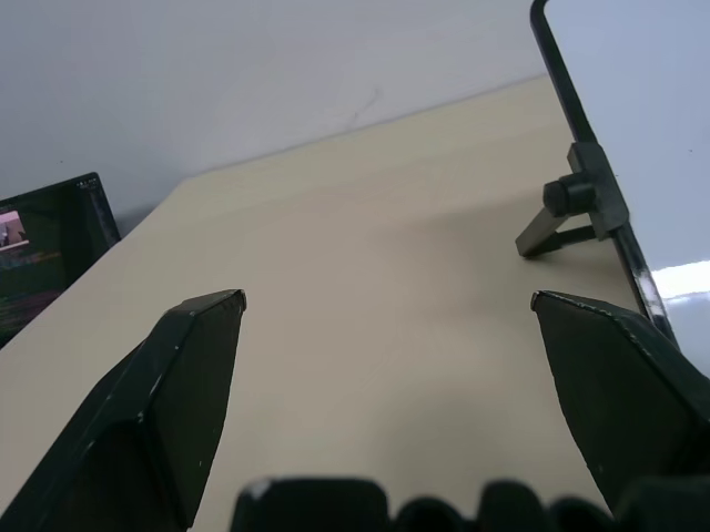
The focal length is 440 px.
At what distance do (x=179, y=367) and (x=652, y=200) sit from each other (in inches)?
7.23

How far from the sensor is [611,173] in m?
0.17

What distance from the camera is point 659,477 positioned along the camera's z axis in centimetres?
6.4

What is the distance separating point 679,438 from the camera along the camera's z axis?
0.200 feet

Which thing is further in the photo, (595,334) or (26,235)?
(26,235)

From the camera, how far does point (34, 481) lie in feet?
0.18

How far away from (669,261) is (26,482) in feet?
0.62

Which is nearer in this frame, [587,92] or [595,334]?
[595,334]

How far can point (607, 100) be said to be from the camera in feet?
0.64

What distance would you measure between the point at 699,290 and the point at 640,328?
10.7 centimetres

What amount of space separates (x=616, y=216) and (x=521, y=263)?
9.7 centimetres

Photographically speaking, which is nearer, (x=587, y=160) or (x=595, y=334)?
(x=595, y=334)

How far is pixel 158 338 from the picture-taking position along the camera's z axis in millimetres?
70

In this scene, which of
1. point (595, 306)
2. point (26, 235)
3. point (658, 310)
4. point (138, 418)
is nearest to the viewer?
point (138, 418)

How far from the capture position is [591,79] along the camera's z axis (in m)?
0.20

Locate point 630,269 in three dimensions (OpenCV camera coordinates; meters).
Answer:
(0.103, 0.001, 0.161)

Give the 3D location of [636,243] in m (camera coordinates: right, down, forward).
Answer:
(0.107, -0.009, 0.165)

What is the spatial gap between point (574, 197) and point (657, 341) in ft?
0.39

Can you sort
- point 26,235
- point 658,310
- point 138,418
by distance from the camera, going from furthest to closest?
1. point 26,235
2. point 658,310
3. point 138,418

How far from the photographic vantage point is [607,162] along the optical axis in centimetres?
17.7

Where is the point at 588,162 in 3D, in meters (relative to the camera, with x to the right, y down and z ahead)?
(0.096, -0.044, 0.178)

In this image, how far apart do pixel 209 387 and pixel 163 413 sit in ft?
0.05

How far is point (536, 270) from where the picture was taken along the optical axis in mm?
252
